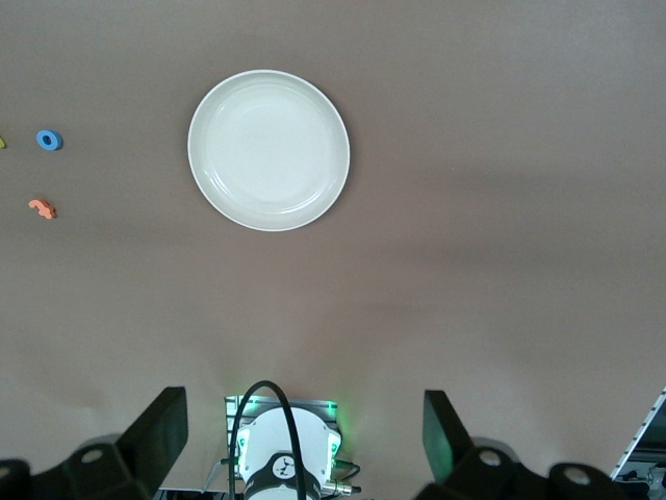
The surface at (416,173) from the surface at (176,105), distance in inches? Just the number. 12.4
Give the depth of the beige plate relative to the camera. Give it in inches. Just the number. 20.2
